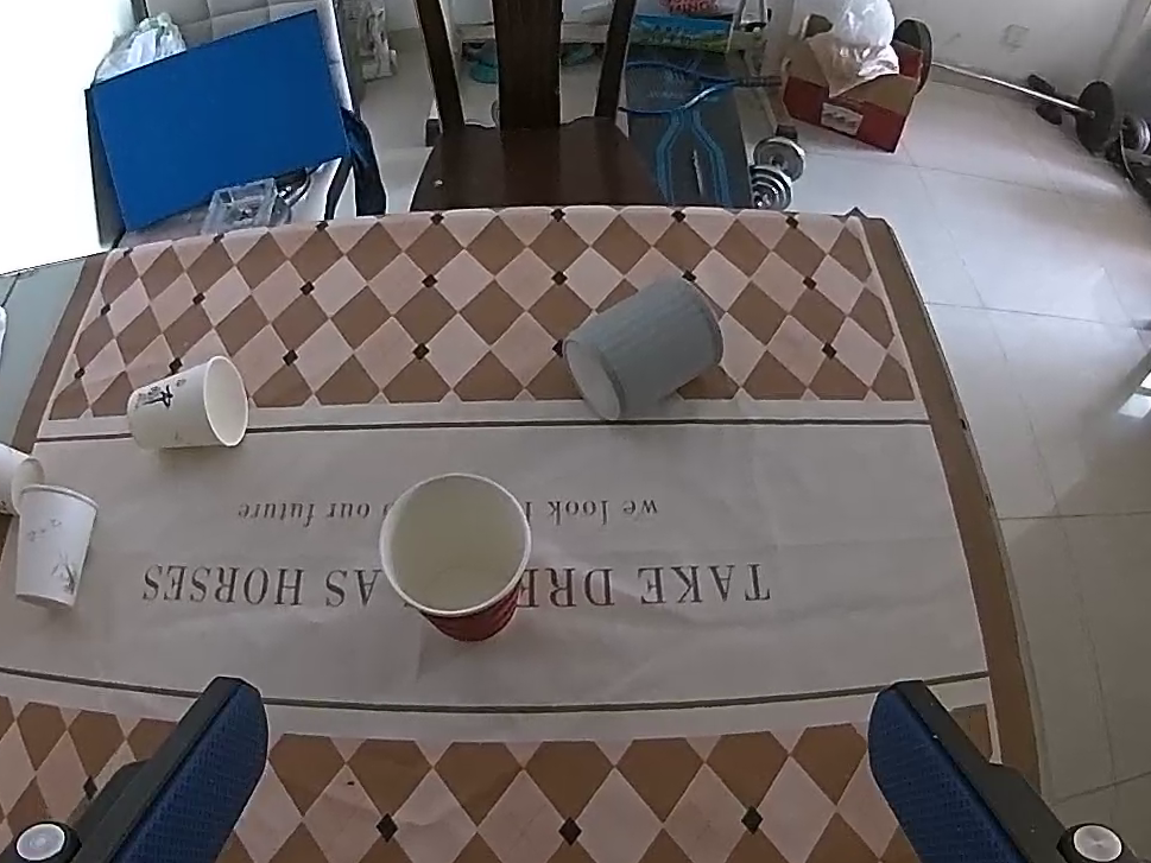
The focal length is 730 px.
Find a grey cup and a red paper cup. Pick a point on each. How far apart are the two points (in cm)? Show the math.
Grey cup: at (645, 343), depth ≈ 53.9 cm
Red paper cup: at (455, 553), depth ≈ 45.4 cm
Difference across the image ≈ 19.6 cm
Depth difference = 53.9 − 45.4 = 8.5 cm
Straight-line distance = √(difference across the image² + depth difference²) = √(19.6² + 8.5²) = 21.4 cm
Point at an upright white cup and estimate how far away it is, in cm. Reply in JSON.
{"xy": [50, 543], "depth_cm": 47.7}
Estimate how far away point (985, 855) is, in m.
0.072
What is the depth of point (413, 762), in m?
0.464
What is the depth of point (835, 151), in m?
1.933
